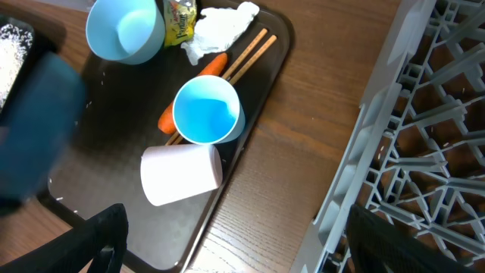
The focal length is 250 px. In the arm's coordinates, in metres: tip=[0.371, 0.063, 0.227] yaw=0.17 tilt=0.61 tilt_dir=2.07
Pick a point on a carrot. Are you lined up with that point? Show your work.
Carrot: at (214, 67)
Where the gripper would land if it went straight down: (281, 188)
Error right in the image ~ -0.086 m
Error up in the image ~ 0.162 m
Image right, in the arm's axes = (cos(yaw), sin(yaw)) = (cos(0.17), sin(0.17)) = (0.986, 0.169)
Image up, in the arm's axes = (-sin(yaw), cos(yaw)) = (-0.169, 0.986)
Move = error right * image right + error up * image up = -0.086 * (0.986, 0.169) + 0.162 * (-0.169, 0.986) = (-0.112, 0.145) m
Target = tip + move = (0.371, 0.063) + (-0.112, 0.145) = (0.259, 0.208) m
Distance to move = sqrt((-0.112)**2 + 0.145**2) = 0.183 m
Lined up (within 0.02 m)? 0.183 >= 0.02, so no
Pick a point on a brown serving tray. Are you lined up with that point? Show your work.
Brown serving tray: at (95, 174)
Where the gripper would land if it went straight down: (281, 188)
Error right in the image ~ -0.289 m
Error up in the image ~ 0.013 m
Image right, in the arm's axes = (cos(yaw), sin(yaw)) = (cos(0.17), sin(0.17)) = (0.986, 0.169)
Image up, in the arm's axes = (-sin(yaw), cos(yaw)) = (-0.169, 0.986)
Move = error right * image right + error up * image up = -0.289 * (0.986, 0.169) + 0.013 * (-0.169, 0.986) = (-0.287, -0.036) m
Target = tip + move = (0.371, 0.063) + (-0.287, -0.036) = (0.084, 0.027) m
Distance to move = sqrt((-0.287)**2 + (-0.036)**2) = 0.289 m
Lined up (within 0.02 m)? 0.289 >= 0.02, so no
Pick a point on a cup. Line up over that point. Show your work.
Cup: at (125, 25)
Where the gripper would land if it went straight down: (281, 188)
Error right in the image ~ -0.244 m
Error up in the image ~ 0.253 m
Image right, in the arm's axes = (cos(yaw), sin(yaw)) = (cos(0.17), sin(0.17)) = (0.986, 0.169)
Image up, in the arm's axes = (-sin(yaw), cos(yaw)) = (-0.169, 0.986)
Move = error right * image right + error up * image up = -0.244 * (0.986, 0.169) + 0.253 * (-0.169, 0.986) = (-0.283, 0.208) m
Target = tip + move = (0.371, 0.063) + (-0.283, 0.208) = (0.088, 0.271) m
Distance to move = sqrt((-0.283)**2 + 0.208**2) = 0.351 m
Lined up already (within 0.02 m)? 0.351 >= 0.02, so no
